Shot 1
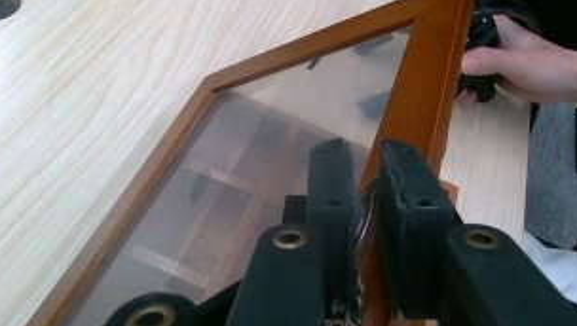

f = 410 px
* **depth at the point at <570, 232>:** 125.1 centimeters.
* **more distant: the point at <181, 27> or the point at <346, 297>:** The point at <181, 27>.
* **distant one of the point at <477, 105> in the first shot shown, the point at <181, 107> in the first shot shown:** The point at <477, 105> in the first shot shown.
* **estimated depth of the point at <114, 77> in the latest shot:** 36.5 centimeters.
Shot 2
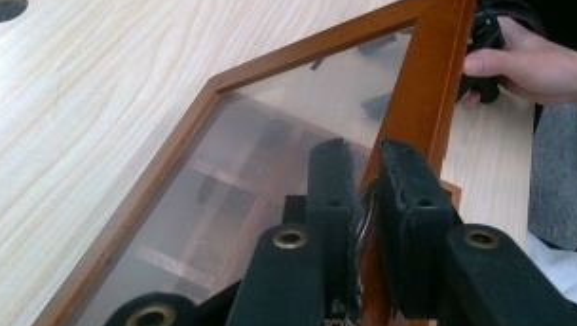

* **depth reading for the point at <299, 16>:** 44.6 centimeters.
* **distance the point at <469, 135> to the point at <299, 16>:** 22.1 centimeters.
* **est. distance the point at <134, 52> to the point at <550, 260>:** 44.7 centimeters.
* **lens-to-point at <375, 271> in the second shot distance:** 9.8 centimeters.
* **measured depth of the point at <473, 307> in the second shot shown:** 6.0 centimeters.
